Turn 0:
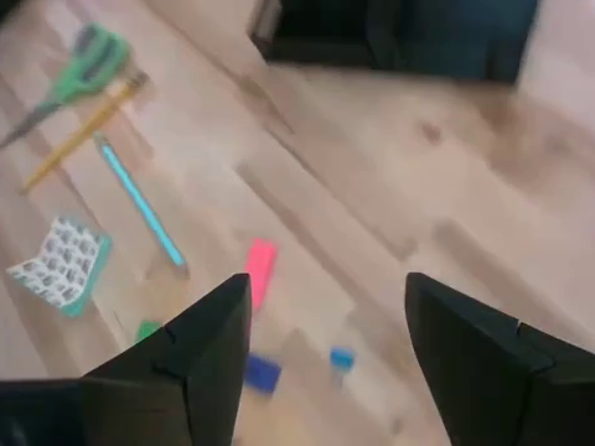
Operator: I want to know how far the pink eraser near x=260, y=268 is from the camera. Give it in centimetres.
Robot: Its depth is about 31.3 centimeters.
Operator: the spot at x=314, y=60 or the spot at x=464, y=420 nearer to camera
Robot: The spot at x=464, y=420 sits closer.
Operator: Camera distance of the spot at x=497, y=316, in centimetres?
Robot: Maybe 8.0 centimeters.
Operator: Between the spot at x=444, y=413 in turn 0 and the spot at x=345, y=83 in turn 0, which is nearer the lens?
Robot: the spot at x=444, y=413 in turn 0
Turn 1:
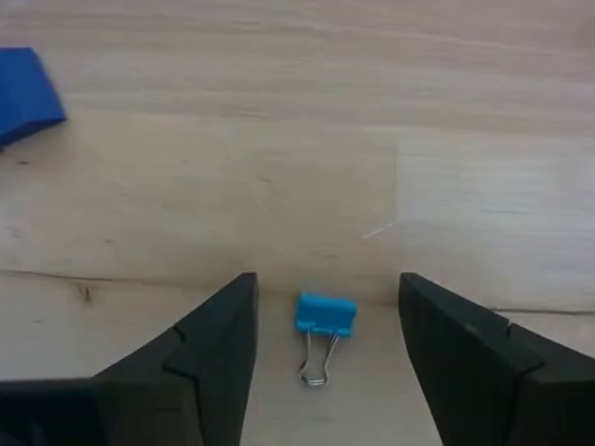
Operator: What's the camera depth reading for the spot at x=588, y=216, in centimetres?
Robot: Maybe 11.1 centimeters.
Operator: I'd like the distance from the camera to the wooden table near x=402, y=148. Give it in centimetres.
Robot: That's 10.9 centimeters.
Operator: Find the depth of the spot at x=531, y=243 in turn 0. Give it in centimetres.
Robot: Roughly 25.5 centimeters from the viewpoint.
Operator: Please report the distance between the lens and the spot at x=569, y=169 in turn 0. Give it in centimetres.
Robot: About 25.6 centimeters from the camera.
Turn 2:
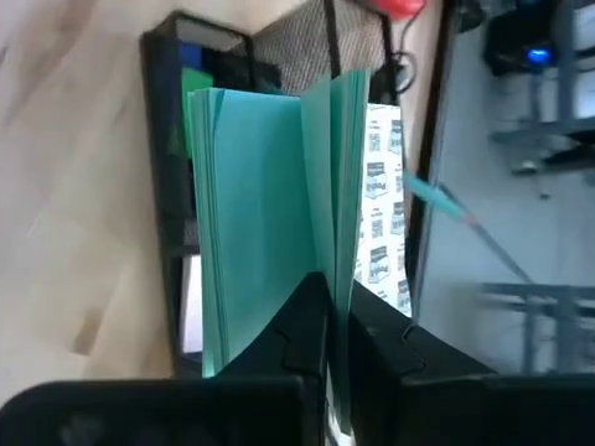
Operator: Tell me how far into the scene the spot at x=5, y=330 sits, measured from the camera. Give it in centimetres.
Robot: Roughly 17.6 centimeters.
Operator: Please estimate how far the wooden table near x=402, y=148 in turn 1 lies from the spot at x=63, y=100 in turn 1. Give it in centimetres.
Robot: Just about 9.2 centimeters.
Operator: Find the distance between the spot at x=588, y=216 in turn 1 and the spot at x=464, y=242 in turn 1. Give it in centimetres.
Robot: Roughly 3.7 centimeters in a straight line.
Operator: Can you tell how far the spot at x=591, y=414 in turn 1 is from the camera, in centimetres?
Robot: 4.8 centimeters.
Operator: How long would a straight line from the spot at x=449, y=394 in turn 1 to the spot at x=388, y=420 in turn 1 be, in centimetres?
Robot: 3.8 centimeters
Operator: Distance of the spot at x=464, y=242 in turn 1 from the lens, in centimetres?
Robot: The depth is 11.0 centimeters.
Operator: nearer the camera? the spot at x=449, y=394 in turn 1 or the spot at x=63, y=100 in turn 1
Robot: The spot at x=449, y=394 in turn 1 is nearer the lens.
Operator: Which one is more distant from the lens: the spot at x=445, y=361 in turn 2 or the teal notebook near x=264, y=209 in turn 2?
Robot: The teal notebook near x=264, y=209 in turn 2 is more distant.
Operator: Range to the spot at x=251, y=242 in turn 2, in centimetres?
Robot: Somewhere near 10.1 centimeters.
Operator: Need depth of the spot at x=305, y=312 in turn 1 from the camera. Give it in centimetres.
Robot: The camera is 10.6 centimeters from the spot at x=305, y=312 in turn 1.
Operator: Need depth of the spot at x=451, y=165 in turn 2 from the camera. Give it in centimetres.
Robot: The camera is 256.3 centimeters from the spot at x=451, y=165 in turn 2.
